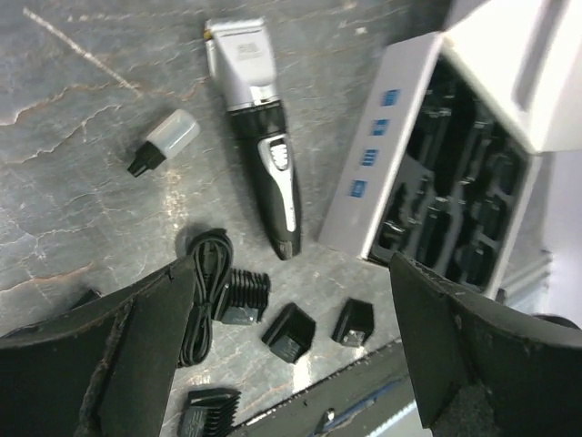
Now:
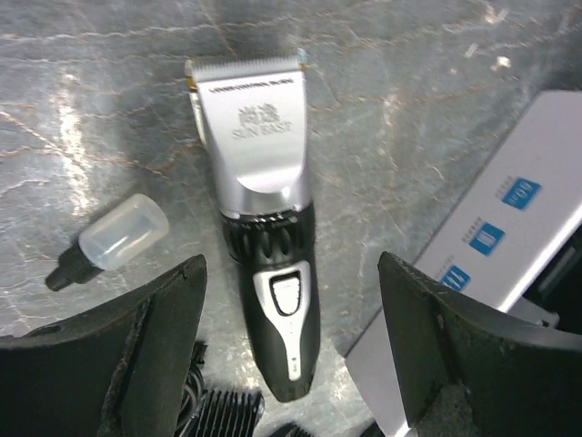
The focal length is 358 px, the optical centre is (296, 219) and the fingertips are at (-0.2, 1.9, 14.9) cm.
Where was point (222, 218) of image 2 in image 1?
[232, 116]
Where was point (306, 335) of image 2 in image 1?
[295, 194]
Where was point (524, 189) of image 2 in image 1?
[392, 94]
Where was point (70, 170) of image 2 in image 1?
[134, 98]
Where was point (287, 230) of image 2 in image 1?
[275, 109]
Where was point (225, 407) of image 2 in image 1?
[245, 283]
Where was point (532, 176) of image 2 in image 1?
[395, 87]
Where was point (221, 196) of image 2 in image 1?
[233, 96]
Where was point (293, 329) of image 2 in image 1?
[286, 182]
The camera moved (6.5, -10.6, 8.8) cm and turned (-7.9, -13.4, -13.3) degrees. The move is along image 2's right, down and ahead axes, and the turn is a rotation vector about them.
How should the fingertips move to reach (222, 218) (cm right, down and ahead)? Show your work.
In image 1: (232, 116)
Lens distortion: small
Corrected for the turn = (232, 116) rotated by (7.9, 13.4, 13.3) degrees = (347, 58)
Parallax in y = 58 - 218 = -160 px
Pixels from centre = 58 - 219 = -161 px
Depth = (focal length * move down - pixels from centre * move ahead) / parallax = (358 * (-10.6) - (-161) * 8.8) / (-160) = (-3794.8 - (-1416.8)) / (-160) = -2378 / (-160) = 14.9 cm
Right of the camera = (x - centre x) * depth / focal length = (222 - 296) * 14.9 / 358 = -3.1 cm
Down from the camera = (y - centre y) * depth / focal length = (218 - 219) * 14.9 / 358 = 0.0 cm
From the fingertips = (right, down, depth) - fingertips = (-3.1, 0.0, 14.9) - (-0.2, 1.9, 14.9) = (-2.9, -1.9, 0.0) cm
If I closed now, would that point be between the fingertips? maybe
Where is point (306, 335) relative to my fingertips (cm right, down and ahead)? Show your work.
In image 1: (295, 194)
Lens distortion: small
Corrected for the turn = (295, 194) rotated by (7.9, 13.4, 13.3) degrees = (393, 153)
Parallax in y = 153 - 335 = -182 px
Pixels from centre = 153 - 219 = -66 px
Depth = (focal length * move down - pixels from centre * move ahead) / parallax = (358 * (-10.6) - (-66) * 8.8) / (-182) = (-3794.8 - (-580.8)) / (-182) = -3214 / (-182) = 17.7 cm
Right of the camera = (x - centre x) * depth / focal length = (306 - 296) * 17.7 / 358 = 0.5 cm
Down from the camera = (y - centre y) * depth / focal length = (335 - 219) * 17.7 / 358 = 5.7 cm
From the fingertips = (right, down, depth) - fingertips = (0.5, 5.7, 17.7) - (-0.2, 1.9, 14.9) = (0.7, 3.8, 2.8) cm
If I closed now, would that point be between the fingertips? no
